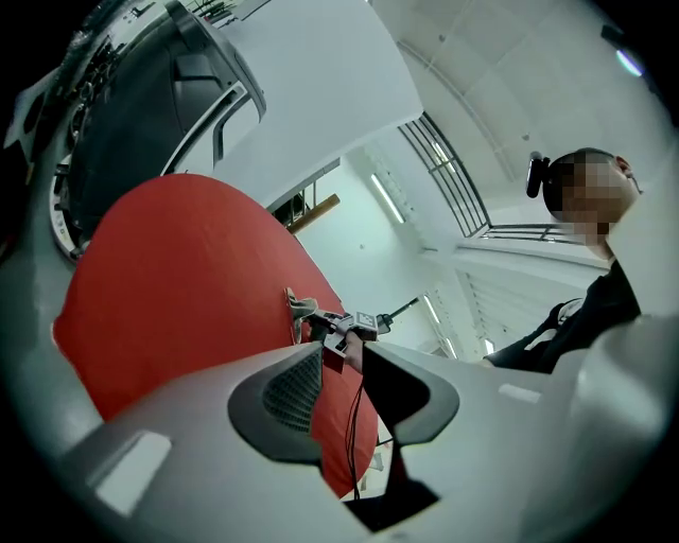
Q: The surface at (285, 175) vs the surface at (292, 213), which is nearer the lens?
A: surface at (285, 175)
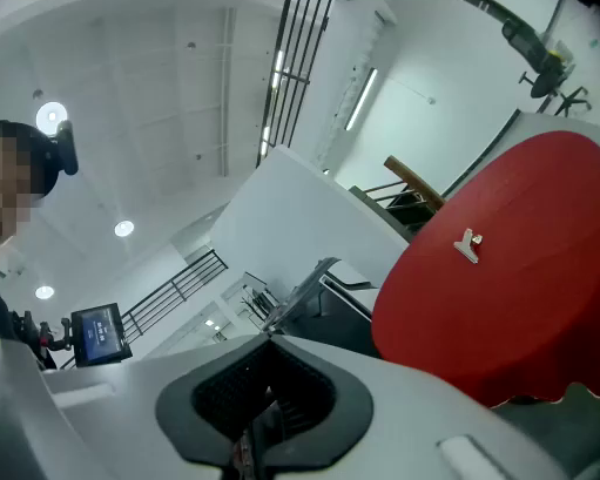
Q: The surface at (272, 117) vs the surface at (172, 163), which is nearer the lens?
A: surface at (272, 117)
